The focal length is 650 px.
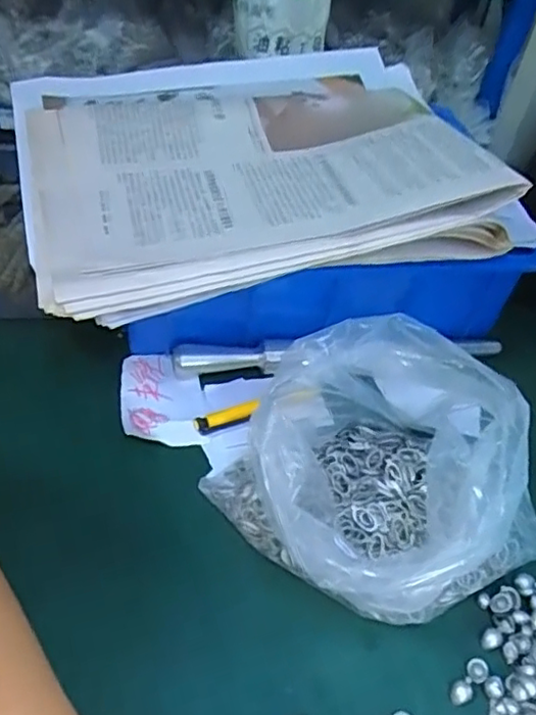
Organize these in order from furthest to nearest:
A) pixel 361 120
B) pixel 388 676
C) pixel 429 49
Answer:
1. pixel 429 49
2. pixel 361 120
3. pixel 388 676

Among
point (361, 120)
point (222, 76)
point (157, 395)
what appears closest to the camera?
point (157, 395)

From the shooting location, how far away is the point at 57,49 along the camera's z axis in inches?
88.41

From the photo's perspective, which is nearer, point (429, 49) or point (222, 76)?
point (222, 76)

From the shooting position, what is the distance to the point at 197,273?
1.179ft

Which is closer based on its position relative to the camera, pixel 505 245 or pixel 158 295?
pixel 158 295

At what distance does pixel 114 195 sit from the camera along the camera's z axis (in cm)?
40.8

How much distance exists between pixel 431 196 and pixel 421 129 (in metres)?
0.090

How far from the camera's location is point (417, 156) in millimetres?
412

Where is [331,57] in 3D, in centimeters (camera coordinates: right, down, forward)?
(5.1, -24.1, 53.1)

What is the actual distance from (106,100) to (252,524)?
33.3cm

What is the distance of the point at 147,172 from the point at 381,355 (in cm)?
19.2

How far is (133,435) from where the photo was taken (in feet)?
1.302

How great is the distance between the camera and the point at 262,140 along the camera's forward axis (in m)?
0.446

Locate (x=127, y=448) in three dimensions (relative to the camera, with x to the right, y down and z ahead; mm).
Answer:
(-87, 56, 393)

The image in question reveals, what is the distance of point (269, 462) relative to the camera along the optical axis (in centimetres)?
30.1

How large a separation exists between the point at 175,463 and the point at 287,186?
18.8cm

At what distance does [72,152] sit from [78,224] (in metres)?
0.064

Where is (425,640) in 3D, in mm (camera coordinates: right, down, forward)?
(83, 150, 337)

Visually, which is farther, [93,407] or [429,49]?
[429,49]

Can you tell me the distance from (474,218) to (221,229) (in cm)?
14.7

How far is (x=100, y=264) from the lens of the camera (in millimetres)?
362

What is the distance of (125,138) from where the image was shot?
438mm
